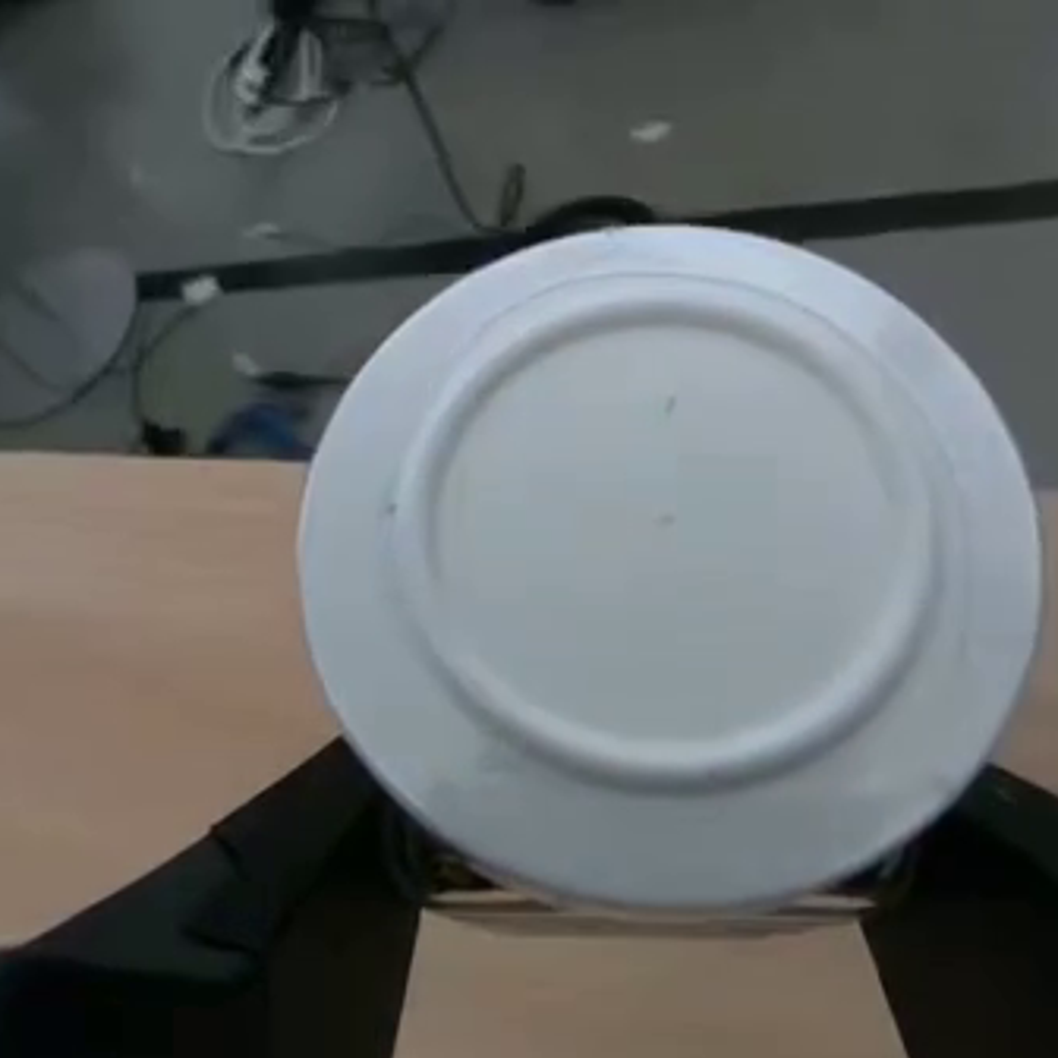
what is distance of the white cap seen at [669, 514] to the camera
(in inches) ~2.4 inches.
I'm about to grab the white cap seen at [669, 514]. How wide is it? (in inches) ~1.8 inches.
